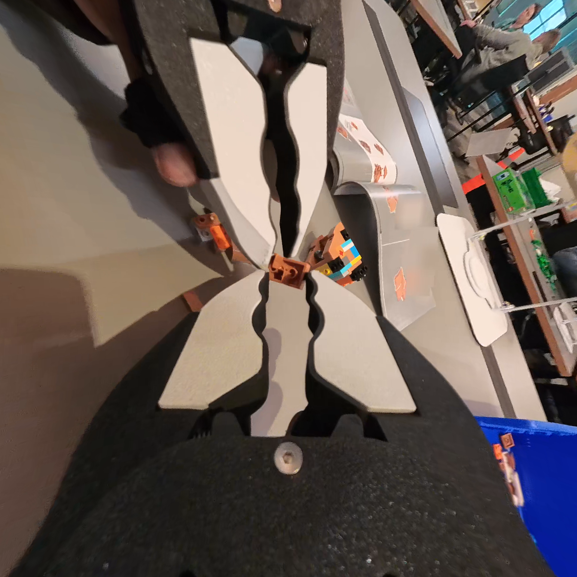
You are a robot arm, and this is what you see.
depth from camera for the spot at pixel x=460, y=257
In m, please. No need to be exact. 0.41 m
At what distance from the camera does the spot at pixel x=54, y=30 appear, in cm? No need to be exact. 15 cm
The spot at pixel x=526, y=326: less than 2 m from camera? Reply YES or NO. YES
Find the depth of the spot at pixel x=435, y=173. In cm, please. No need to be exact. 46 cm
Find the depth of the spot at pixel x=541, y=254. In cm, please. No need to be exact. 152 cm
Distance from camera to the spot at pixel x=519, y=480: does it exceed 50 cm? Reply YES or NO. NO
